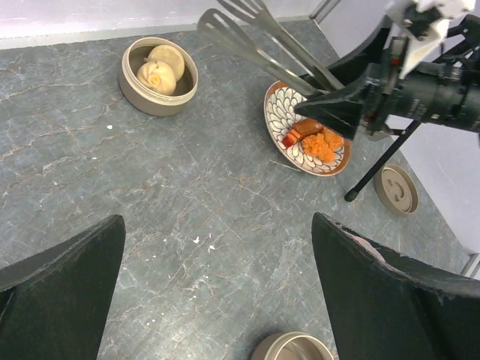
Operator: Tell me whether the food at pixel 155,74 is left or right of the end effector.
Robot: left
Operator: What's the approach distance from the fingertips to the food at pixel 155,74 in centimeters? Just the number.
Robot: 33.8
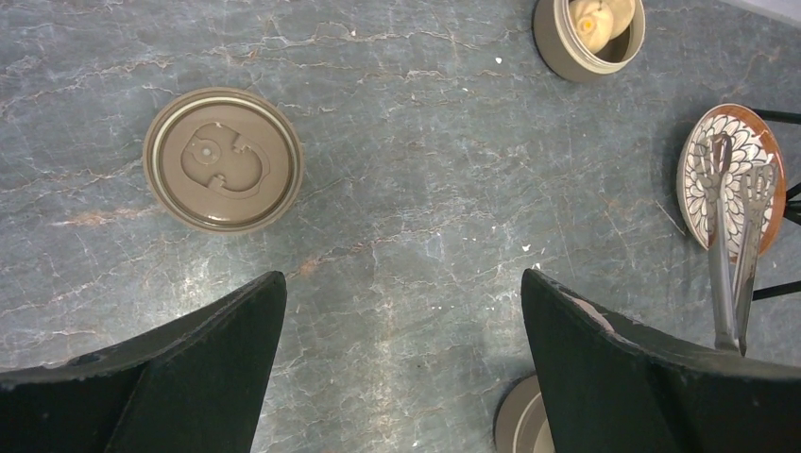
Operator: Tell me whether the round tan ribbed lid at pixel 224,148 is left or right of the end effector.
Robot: left
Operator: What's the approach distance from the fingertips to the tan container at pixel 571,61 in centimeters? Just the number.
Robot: 32.2
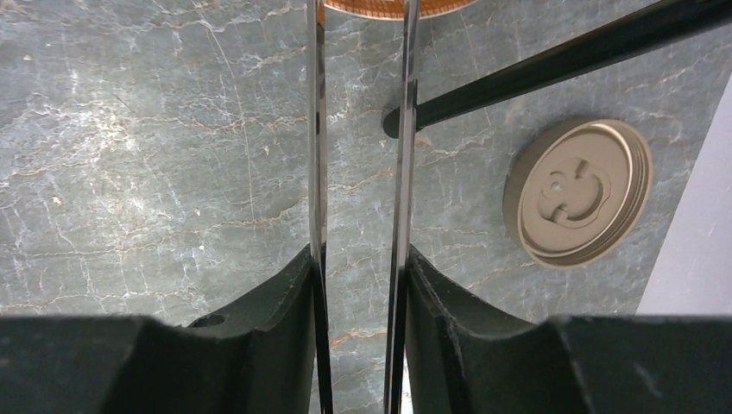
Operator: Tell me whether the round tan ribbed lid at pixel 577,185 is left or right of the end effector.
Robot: right
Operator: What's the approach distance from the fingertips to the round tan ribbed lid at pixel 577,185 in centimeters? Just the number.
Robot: 11.3
